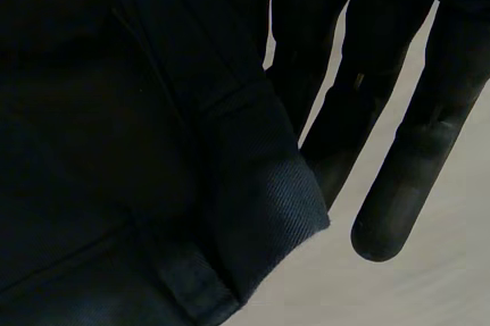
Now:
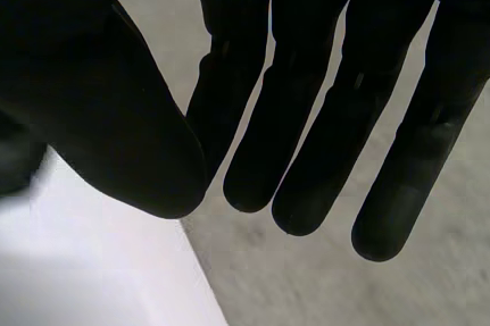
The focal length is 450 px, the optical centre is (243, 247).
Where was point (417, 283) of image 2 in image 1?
out of view
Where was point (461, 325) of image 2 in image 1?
out of view
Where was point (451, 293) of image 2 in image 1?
out of view
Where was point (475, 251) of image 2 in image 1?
out of view
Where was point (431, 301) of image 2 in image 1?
out of view
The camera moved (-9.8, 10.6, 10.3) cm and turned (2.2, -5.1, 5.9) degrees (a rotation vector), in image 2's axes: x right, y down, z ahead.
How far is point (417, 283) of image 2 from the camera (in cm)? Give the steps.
Same point in image 1: out of view, so can't triangulate
Estimated depth ≈ 45.7 cm
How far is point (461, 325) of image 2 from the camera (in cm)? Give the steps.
Same point in image 1: out of view, so can't triangulate
Estimated depth ≈ 44.3 cm
